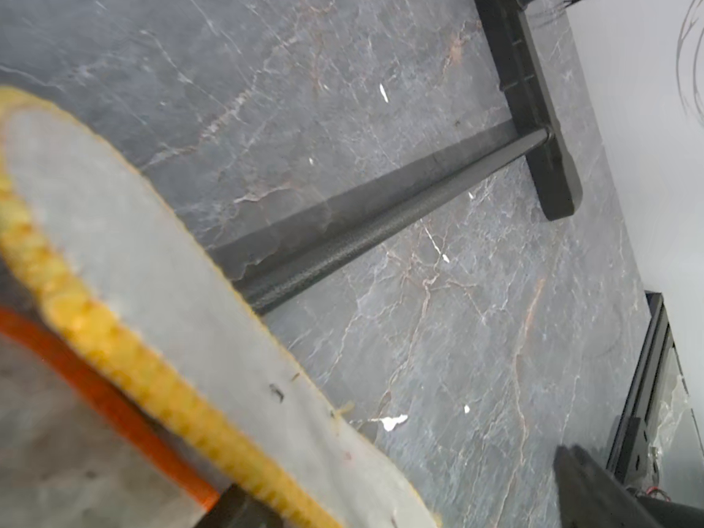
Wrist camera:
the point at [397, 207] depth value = 177 mm
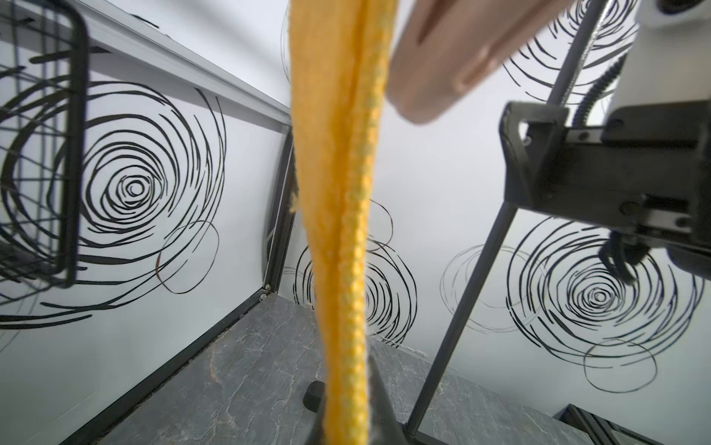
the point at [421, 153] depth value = 519 mm
